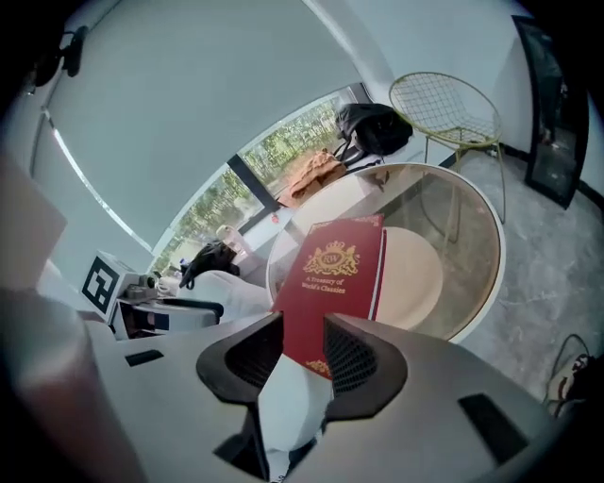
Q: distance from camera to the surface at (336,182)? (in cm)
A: approx. 55.8 centimetres
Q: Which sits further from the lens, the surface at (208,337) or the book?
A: the book
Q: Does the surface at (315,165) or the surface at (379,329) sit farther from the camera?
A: the surface at (315,165)
